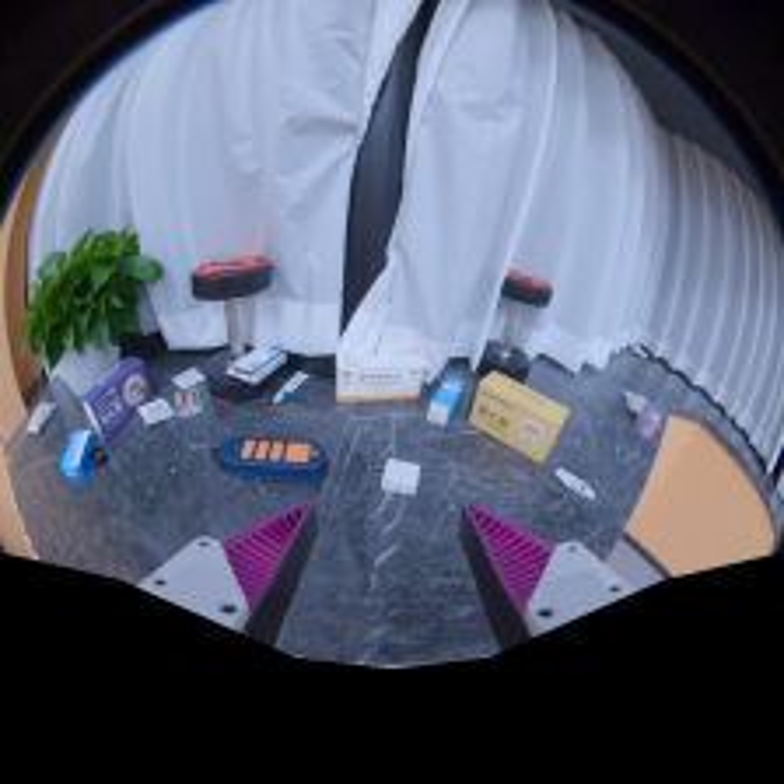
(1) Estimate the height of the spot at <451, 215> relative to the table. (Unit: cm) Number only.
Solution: 37.7
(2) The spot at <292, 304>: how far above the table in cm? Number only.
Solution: 16.7
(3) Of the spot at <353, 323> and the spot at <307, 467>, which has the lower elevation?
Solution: spot at <307, 467>
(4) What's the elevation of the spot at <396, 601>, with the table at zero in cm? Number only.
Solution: 0.0
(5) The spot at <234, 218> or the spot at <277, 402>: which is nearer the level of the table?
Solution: spot at <277, 402>
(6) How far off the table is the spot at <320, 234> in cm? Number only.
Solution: 31.6
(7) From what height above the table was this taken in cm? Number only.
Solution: 37.0
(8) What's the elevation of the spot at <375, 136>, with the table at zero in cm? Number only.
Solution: 52.1
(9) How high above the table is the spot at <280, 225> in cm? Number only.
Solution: 33.6
